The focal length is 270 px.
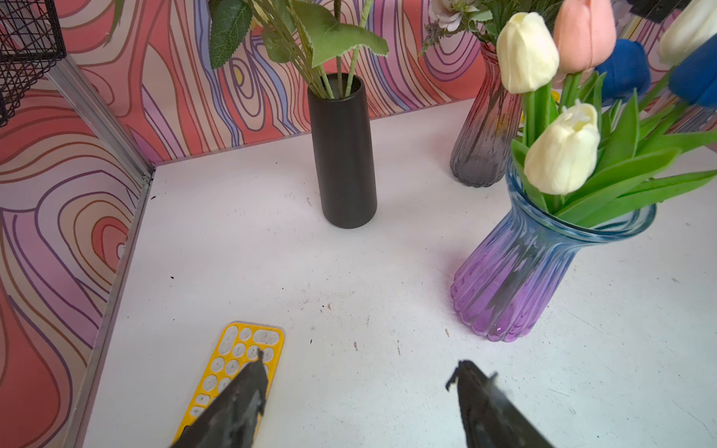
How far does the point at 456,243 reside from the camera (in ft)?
1.442

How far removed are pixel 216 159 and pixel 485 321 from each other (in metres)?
0.590

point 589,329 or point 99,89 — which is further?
point 99,89

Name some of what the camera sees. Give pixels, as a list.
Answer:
- yellow keypad (240,364)

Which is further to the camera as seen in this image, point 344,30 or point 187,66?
point 187,66

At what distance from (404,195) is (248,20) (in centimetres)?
35.1

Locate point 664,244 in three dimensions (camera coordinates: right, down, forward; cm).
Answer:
(47.2, 2.9, 42.0)

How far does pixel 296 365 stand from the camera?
1.130 feet

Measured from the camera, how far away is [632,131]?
0.562ft

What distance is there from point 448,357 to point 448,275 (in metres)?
0.109

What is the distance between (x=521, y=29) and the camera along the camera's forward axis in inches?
6.56

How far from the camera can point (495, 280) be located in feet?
0.927

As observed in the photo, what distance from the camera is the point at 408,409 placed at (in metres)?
0.311

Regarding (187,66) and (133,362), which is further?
(187,66)

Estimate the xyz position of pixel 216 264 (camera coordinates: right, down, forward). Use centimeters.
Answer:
(-23.0, 6.1, 44.0)

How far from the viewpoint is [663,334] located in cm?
34.4

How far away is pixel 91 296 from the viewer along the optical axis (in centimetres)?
42.7

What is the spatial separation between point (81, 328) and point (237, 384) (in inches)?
19.57
